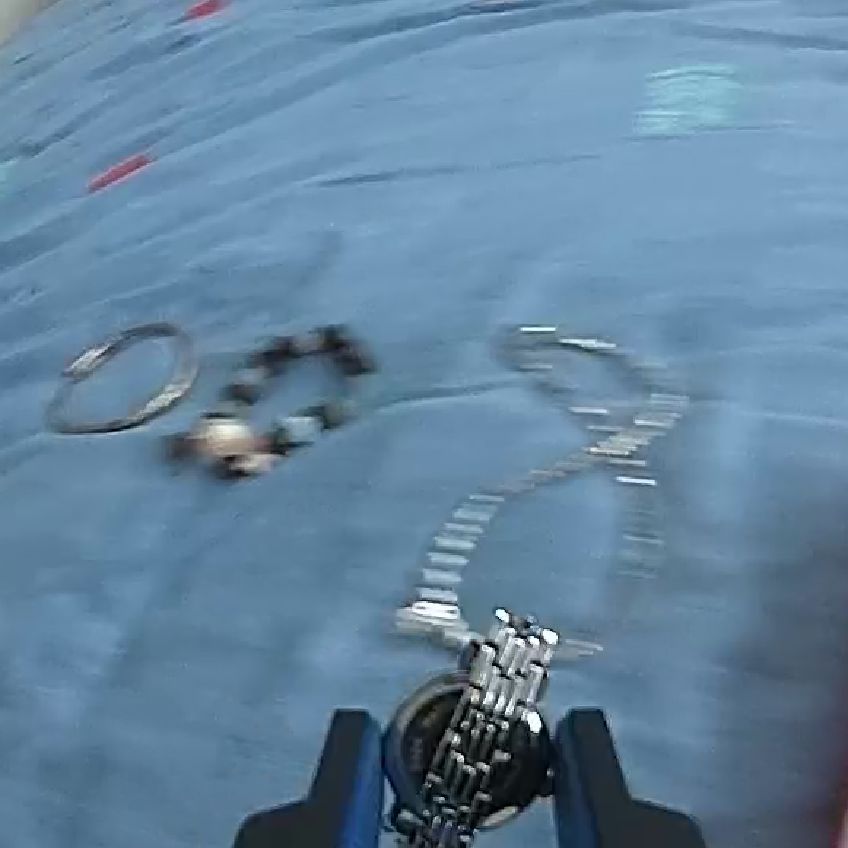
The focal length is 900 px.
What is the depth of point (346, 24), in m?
0.614
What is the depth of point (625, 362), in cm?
31.2
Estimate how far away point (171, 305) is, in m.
0.399
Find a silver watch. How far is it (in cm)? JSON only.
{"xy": [475, 759], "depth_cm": 11.3}
